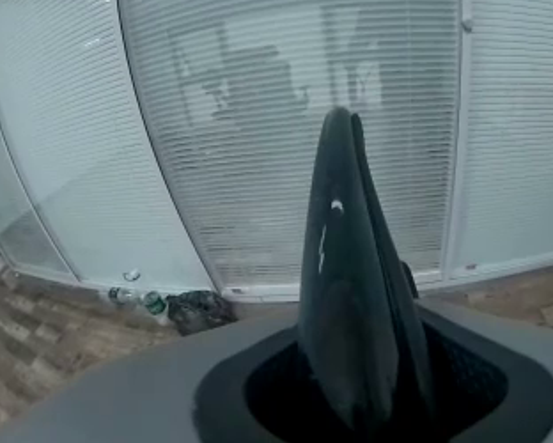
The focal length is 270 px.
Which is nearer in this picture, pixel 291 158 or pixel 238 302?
pixel 291 158

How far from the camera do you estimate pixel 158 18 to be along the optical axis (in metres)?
0.750

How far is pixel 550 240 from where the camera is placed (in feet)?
2.809

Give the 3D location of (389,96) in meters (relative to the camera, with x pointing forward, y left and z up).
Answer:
(0.724, -0.336, 0.393)

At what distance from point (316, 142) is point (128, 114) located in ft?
2.348

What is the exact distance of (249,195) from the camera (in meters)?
1.068

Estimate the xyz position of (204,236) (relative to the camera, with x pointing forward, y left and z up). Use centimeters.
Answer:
(125.2, 31.8, -6.9)

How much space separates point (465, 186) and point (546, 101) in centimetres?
45.2

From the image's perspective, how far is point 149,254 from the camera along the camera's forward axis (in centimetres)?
137.5

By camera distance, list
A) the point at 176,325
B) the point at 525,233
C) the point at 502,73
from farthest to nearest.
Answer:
the point at 176,325 > the point at 525,233 > the point at 502,73

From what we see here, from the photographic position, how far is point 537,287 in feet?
2.899

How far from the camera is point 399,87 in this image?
697 mm

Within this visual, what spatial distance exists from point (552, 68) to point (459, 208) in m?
0.645

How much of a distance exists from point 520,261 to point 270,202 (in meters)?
1.228

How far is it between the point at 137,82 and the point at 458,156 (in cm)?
118.2

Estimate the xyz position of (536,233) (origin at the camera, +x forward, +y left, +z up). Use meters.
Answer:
(0.853, -1.153, -0.109)

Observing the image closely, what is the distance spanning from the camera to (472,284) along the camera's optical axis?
3.485ft

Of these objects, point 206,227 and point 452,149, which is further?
point 206,227

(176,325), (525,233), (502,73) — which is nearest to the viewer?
(502,73)

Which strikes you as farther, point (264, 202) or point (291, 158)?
point (264, 202)

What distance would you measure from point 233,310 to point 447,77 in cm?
138.7

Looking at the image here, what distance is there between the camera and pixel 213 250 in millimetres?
1296

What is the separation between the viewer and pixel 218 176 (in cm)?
104.6
